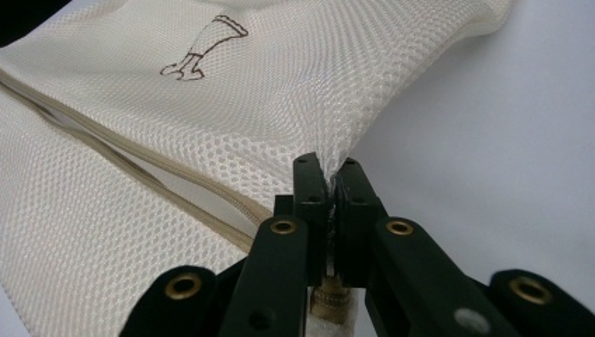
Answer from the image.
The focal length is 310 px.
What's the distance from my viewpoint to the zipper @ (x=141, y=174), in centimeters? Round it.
17 centimeters
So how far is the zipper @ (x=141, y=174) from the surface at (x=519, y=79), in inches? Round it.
10 inches
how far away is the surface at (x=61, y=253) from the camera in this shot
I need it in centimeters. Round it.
17 centimeters
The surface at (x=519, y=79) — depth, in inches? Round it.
8 inches
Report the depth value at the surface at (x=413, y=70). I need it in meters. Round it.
0.14 meters
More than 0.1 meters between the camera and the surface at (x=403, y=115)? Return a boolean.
true
